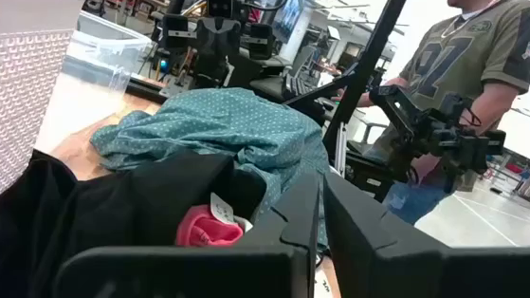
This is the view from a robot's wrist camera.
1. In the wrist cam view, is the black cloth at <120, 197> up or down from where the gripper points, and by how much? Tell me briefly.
You need 10.0 cm down.
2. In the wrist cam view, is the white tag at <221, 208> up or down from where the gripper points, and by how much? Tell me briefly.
You need 11.9 cm down.
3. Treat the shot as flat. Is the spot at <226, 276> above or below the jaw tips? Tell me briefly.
In the shot, the spot at <226, 276> is below the jaw tips.
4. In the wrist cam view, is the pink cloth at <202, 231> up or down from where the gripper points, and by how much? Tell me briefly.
You need 12.9 cm down.
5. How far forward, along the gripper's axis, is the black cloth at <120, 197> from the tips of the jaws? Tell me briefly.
About 14.8 cm along the axis.
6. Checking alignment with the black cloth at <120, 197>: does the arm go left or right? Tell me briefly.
Left, that's it.
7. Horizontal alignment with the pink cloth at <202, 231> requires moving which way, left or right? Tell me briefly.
Left for the pink cloth at <202, 231>.
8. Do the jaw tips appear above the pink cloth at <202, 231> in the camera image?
Yes.
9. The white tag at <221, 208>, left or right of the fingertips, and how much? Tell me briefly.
8.1 cm to the left, roughly.
